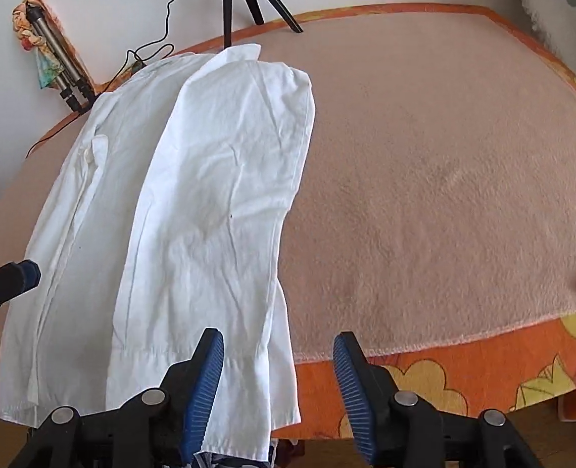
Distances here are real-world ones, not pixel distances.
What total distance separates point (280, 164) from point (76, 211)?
0.244 metres

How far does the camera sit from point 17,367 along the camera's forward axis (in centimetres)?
20.0

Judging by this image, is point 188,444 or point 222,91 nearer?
point 188,444

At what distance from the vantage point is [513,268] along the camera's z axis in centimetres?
15.1

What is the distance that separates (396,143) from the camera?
232 millimetres

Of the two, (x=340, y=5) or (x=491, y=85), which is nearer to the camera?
(x=491, y=85)

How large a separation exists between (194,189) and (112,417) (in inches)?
8.17

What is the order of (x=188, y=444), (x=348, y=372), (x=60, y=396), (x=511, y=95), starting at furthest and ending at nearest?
(x=511, y=95) → (x=60, y=396) → (x=348, y=372) → (x=188, y=444)

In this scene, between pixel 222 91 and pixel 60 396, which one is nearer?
pixel 60 396

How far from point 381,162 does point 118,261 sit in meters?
0.223

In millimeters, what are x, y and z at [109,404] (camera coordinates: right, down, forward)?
(-120, 113, 161)

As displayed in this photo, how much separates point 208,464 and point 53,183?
0.467 meters

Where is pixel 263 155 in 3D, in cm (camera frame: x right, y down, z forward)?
(-2.0, -6.5, 25.2)

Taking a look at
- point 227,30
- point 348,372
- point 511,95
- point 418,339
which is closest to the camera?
point 348,372

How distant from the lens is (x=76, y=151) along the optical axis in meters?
0.363

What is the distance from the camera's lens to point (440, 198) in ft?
0.631

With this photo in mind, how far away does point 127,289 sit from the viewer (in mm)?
205

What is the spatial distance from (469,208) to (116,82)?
0.706 metres

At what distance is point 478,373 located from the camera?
0.421 ft

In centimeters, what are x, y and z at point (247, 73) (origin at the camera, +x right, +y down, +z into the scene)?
(-4.4, -18.2, 31.6)

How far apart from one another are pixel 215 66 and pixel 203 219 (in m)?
0.246

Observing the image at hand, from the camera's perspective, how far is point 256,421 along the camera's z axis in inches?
5.58

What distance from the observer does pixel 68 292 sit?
0.227 metres
